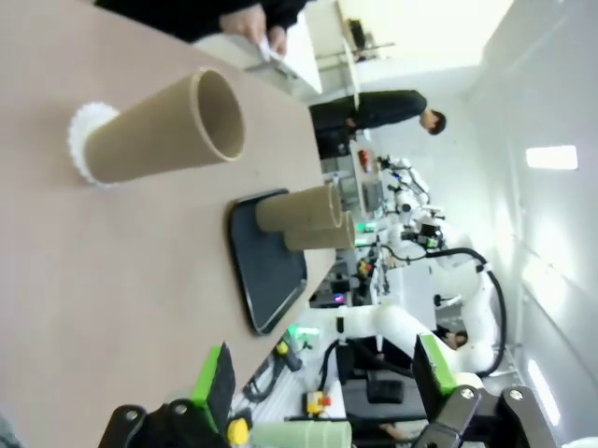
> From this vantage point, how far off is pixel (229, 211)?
It's 59 centimeters away.
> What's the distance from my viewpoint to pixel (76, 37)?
Somewhere near 29 centimeters.
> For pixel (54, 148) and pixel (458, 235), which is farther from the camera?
My answer is pixel (458, 235).
